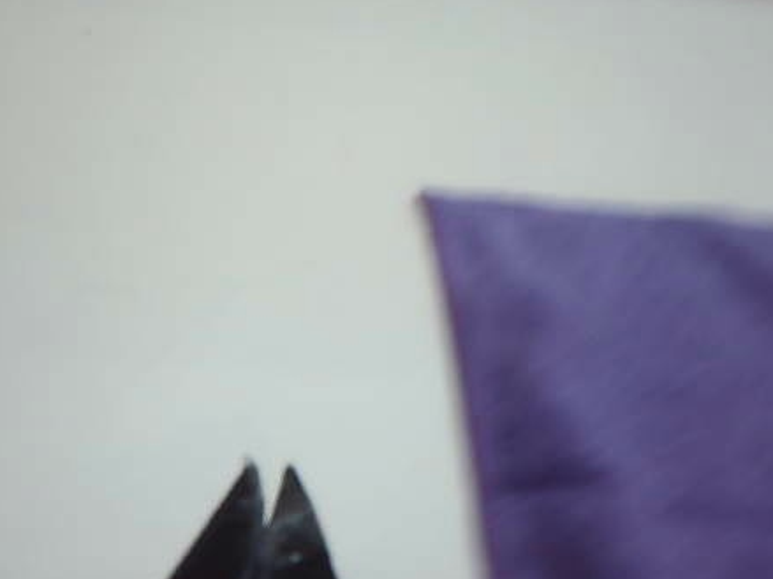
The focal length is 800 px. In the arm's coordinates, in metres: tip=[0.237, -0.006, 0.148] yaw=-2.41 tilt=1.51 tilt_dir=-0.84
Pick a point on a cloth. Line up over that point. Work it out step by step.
Cloth: at (677, 377)
Spot straight below the gripper: below the image
Gap right in the image ~ 0.131 m
Gap up in the image ~ 0.139 m
Image right, in the arm's axes = (cos(yaw), sin(yaw)) = (cos(-2.41), sin(-2.41)) = (-0.744, -0.668)
Image up, in the arm's axes = (-sin(yaw), cos(yaw)) = (0.668, -0.744)
Move = gap right * image right + gap up * image up = 0.131 * (-0.744, -0.668) + 0.139 * (0.668, -0.744) = (-0.005, -0.191) m
New position = tip + move = (0.237, -0.006) + (-0.005, -0.191) = (0.232, -0.197) m
Distance to move = sqrt((-0.005)**2 + (-0.191)**2) = 0.191 m
Already lined up (within 0.02 m)? 0.191 >= 0.02, so no
